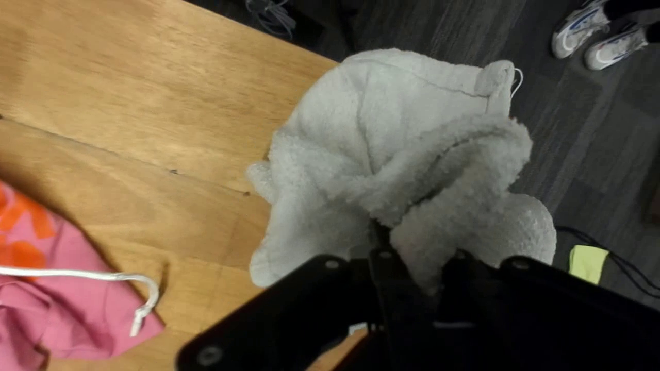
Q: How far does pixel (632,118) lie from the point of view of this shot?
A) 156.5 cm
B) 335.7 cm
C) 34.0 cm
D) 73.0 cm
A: A)
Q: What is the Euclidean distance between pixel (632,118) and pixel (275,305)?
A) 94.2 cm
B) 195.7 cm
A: B)
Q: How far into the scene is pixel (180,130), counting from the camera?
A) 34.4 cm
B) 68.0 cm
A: A)
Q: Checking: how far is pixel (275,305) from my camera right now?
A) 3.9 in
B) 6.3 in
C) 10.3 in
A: A)
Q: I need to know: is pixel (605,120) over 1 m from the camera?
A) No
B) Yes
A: B)
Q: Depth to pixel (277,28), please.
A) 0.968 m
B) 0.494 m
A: A)
